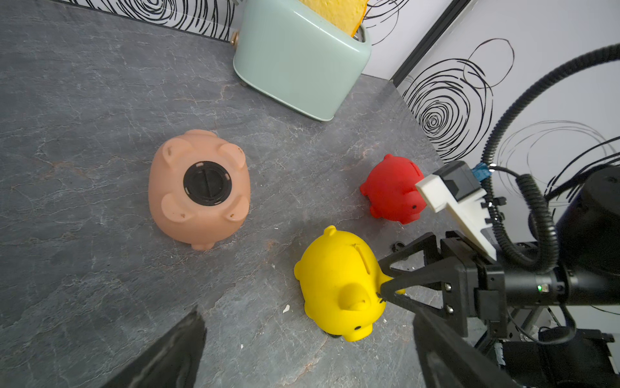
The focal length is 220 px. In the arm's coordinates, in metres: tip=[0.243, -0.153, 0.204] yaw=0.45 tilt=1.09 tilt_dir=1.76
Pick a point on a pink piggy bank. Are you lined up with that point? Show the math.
Pink piggy bank: pixel (199, 187)
Going straight down, the gripper lands at: (230, 333)
Gap right in the image ~ -0.065 m
Gap up in the image ~ 0.111 m
Image right, in the arm's axes = (cos(yaw), sin(yaw)) = (cos(0.45), sin(0.45)) = (0.900, 0.435)
Image up, in the arm's axes = (-sin(yaw), cos(yaw)) = (-0.435, 0.900)
Move = gap right * image right + gap up * image up = -0.065 * (0.900, 0.435) + 0.111 * (-0.435, 0.900) = (-0.107, 0.072) m
Target = tip + move = (0.243, -0.153) + (-0.107, 0.072) = (0.136, -0.081) m
Length of the move = sqrt((-0.107)**2 + 0.072**2) = 0.129 m
Lined up (within 0.02 m)? 0.129 >= 0.02, so no
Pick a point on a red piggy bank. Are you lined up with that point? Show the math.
Red piggy bank: pixel (390, 187)
Going straight down, the gripper lands at: (230, 333)
Gap right in the image ~ 0.222 m
Gap up in the image ~ 0.206 m
Image right, in the arm's axes = (cos(yaw), sin(yaw)) = (cos(0.45), sin(0.45)) = (0.900, 0.435)
Image up, in the arm's axes = (-sin(yaw), cos(yaw)) = (-0.435, 0.900)
Move = gap right * image right + gap up * image up = 0.222 * (0.900, 0.435) + 0.206 * (-0.435, 0.900) = (0.110, 0.282) m
Target = tip + move = (0.243, -0.153) + (0.110, 0.282) = (0.353, 0.129) m
Length of the move = sqrt(0.110**2 + 0.282**2) = 0.303 m
Lined up (within 0.02 m)? 0.303 >= 0.02, so no
